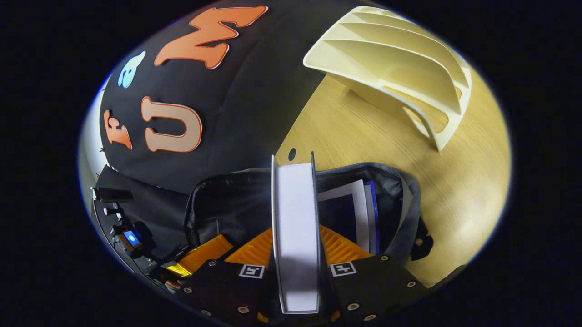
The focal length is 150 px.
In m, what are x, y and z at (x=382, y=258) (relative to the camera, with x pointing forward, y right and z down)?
(0.062, 0.058, 0.067)

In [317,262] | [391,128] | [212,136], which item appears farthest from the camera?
[212,136]

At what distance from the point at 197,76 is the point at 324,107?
46.8cm

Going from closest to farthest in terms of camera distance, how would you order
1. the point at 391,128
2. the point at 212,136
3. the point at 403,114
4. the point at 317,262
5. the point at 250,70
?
the point at 317,262 → the point at 403,114 → the point at 391,128 → the point at 250,70 → the point at 212,136

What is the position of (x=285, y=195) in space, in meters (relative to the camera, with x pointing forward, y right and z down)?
(0.128, -0.006, 0.029)

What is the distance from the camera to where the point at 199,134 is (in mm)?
497

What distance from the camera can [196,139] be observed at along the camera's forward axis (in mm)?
510

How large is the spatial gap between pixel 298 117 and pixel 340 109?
26.4cm

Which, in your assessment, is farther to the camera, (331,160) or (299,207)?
(331,160)

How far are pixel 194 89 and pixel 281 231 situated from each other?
21.57 inches

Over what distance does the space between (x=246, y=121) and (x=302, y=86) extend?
27.8 cm

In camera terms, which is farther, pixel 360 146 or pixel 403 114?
pixel 360 146

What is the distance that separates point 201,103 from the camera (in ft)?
1.312

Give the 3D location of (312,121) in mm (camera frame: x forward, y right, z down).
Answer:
(503, 73, -190)

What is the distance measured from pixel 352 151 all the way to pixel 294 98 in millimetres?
367

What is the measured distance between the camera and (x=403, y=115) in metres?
0.147

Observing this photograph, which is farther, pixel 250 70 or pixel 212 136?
pixel 212 136

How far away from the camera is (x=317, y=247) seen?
0.101 meters

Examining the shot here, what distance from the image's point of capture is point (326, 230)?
0.127 meters

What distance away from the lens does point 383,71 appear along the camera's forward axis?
20.5 centimetres

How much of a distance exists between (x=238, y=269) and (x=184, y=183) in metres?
0.855

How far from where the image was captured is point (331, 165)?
1.232 ft

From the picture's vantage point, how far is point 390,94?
0.321ft
